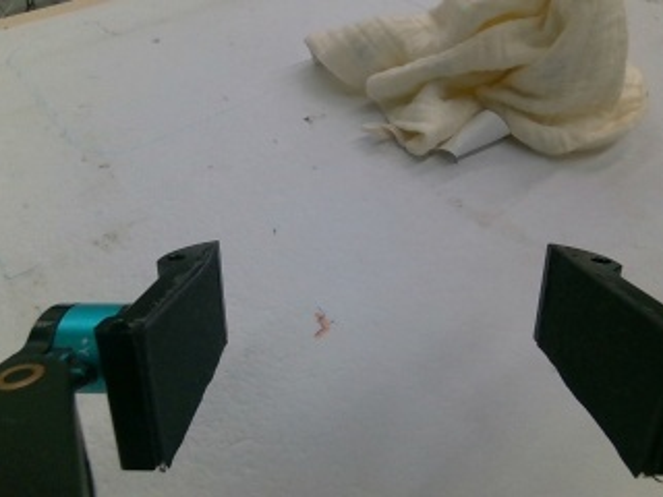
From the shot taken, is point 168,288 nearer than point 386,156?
Yes

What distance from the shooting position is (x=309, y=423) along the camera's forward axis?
152 mm

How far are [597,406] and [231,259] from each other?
151 mm

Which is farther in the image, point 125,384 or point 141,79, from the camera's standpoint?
point 141,79

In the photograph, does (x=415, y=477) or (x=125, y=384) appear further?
(x=415, y=477)

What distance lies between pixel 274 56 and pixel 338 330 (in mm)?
223

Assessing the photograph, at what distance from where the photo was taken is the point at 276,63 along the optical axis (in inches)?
12.24

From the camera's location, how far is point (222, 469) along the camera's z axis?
0.144m

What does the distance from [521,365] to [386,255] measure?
7.0 cm

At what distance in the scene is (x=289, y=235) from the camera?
0.208 m

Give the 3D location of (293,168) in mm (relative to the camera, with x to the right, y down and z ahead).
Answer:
(-20, -42, 238)

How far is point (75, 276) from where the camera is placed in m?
0.194

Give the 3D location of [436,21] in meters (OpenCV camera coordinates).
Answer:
(0.061, -0.133, 0.261)

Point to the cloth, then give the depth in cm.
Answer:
[504,79], 24.4 cm

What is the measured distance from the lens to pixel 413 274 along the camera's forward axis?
0.192 meters

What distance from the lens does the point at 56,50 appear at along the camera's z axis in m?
0.326

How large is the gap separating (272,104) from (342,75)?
0.048m

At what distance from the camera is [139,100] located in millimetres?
282
